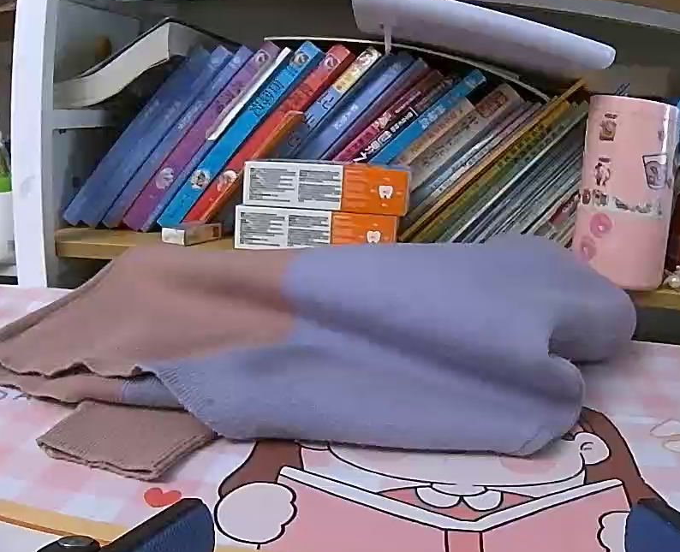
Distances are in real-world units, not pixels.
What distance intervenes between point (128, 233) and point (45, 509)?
42.9 cm

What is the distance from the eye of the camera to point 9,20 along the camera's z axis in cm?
64.5

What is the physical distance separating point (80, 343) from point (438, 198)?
334 millimetres

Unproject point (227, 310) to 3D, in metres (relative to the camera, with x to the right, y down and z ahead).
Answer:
(-0.078, 0.023, 0.436)

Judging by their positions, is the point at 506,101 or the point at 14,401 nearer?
the point at 14,401

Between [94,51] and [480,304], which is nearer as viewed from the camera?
[480,304]

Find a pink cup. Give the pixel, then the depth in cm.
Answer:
(625,192), 47.6 cm

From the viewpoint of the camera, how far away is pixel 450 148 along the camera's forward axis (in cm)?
57.0

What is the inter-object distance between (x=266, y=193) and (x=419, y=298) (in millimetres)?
231

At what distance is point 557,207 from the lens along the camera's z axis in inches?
22.01

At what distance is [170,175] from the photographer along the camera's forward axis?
0.62 m

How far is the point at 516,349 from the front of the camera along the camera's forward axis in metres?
0.33

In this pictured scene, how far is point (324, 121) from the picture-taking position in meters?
0.59

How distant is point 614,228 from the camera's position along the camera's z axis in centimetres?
48.6

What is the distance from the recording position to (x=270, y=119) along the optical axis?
23.49 inches

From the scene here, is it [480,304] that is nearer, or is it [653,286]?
[480,304]

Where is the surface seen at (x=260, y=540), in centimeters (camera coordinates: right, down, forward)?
(-3.2, 10.0, 23.0)

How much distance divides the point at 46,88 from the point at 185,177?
168 millimetres
